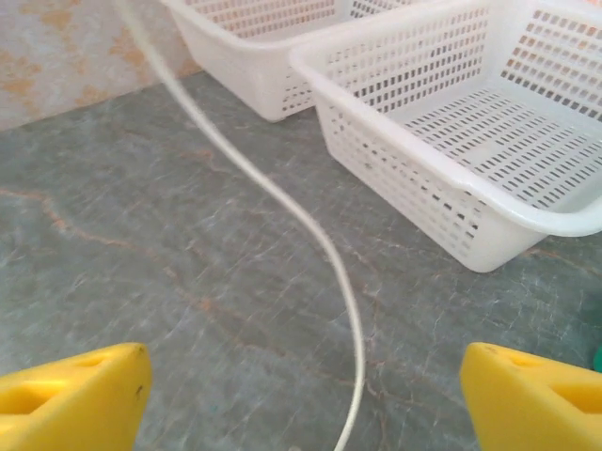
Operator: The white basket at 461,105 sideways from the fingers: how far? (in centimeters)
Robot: Roughly 19.0cm right.
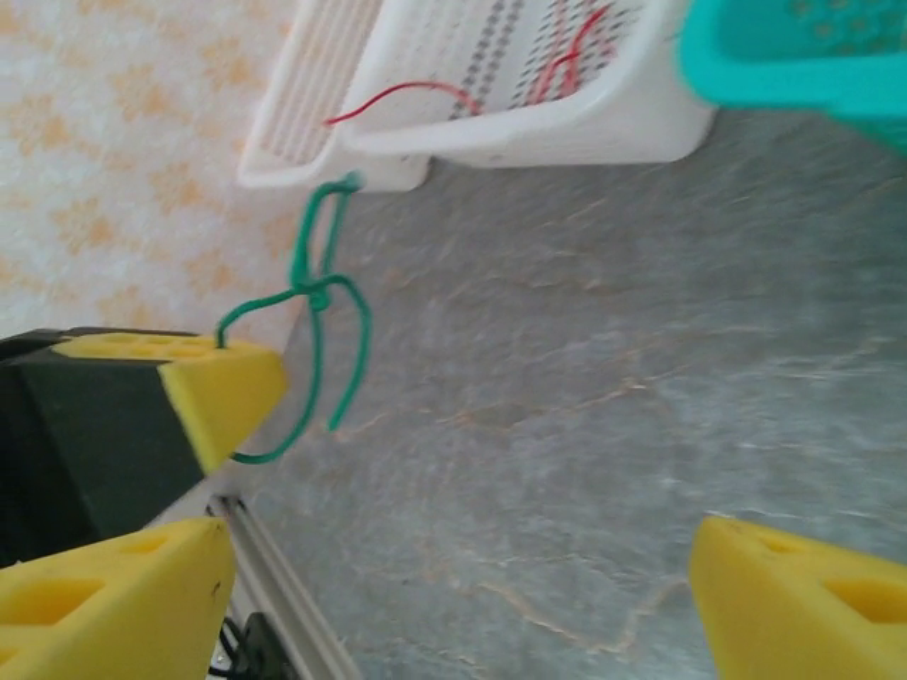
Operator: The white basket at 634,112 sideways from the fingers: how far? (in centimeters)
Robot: Roughly 7.5cm right.
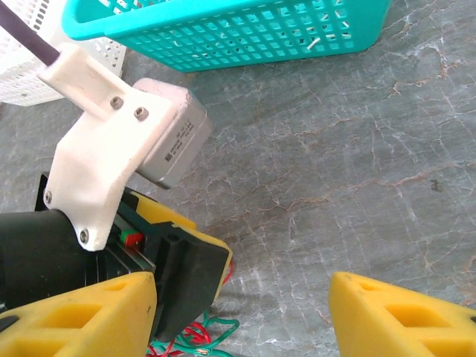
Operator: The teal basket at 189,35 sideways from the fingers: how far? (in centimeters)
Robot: Roughly 3.9cm left.
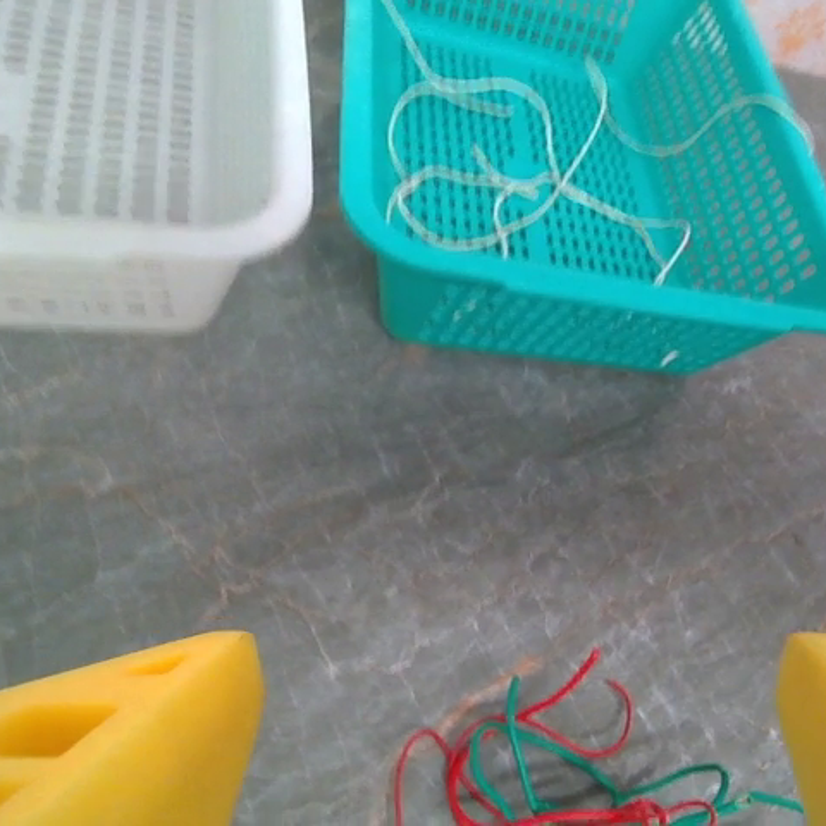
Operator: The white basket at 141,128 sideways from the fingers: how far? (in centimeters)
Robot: Roughly 20.3cm left.
